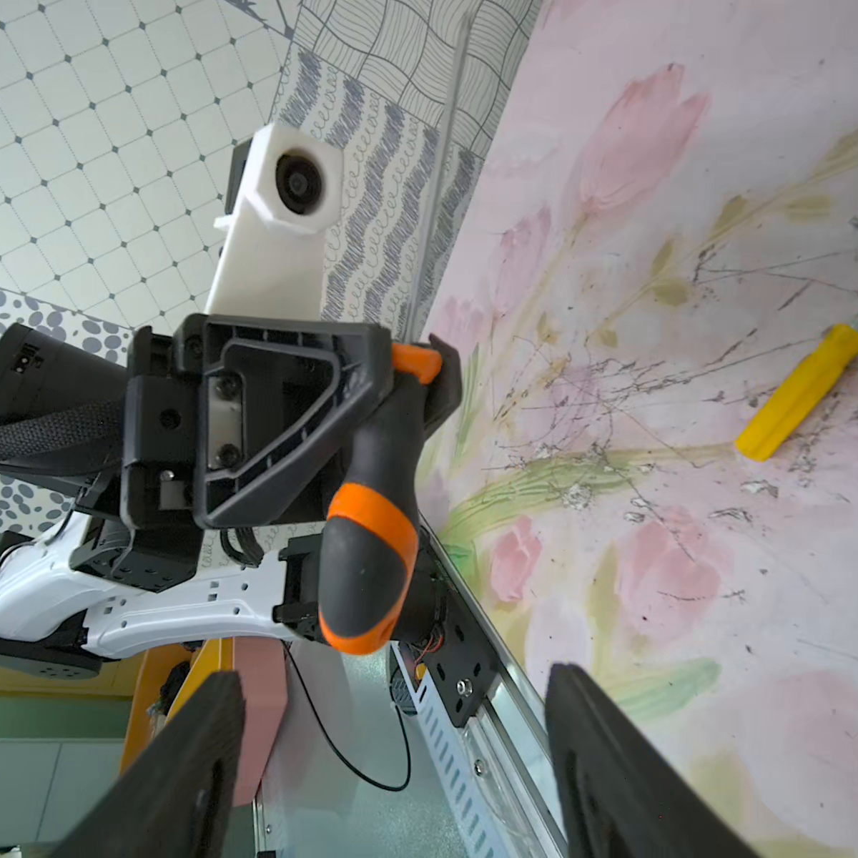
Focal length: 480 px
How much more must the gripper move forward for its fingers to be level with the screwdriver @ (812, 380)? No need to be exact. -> Approx. 15 centimetres
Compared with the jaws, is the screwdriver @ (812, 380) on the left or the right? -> Right
